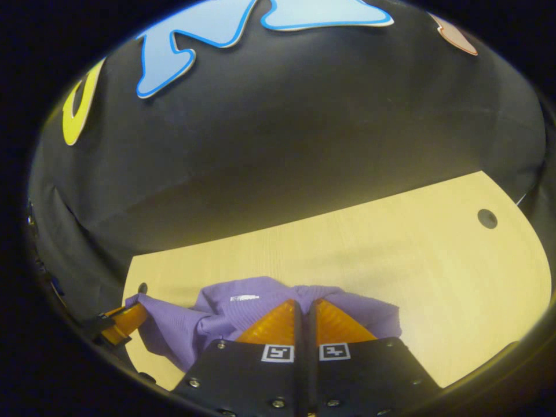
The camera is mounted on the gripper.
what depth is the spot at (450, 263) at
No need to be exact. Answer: 20 centimetres.
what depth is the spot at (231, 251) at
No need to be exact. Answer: 41 centimetres.
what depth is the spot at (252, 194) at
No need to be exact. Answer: 36 centimetres.
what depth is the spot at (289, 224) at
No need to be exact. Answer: 41 centimetres.
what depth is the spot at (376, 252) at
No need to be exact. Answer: 28 centimetres.
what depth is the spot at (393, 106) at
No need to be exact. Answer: 20 centimetres.
